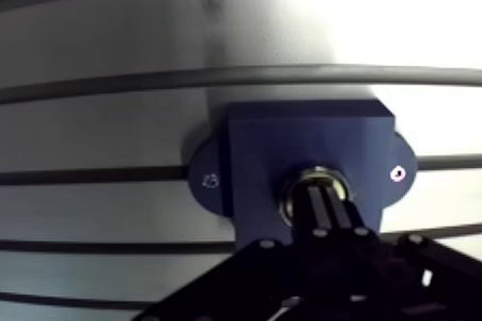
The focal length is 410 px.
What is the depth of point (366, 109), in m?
0.182
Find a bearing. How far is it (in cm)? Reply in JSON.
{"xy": [297, 181], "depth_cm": 17.9}
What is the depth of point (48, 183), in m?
0.216
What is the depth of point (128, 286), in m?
0.249
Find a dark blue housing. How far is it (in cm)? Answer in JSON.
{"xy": [263, 147], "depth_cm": 17.9}
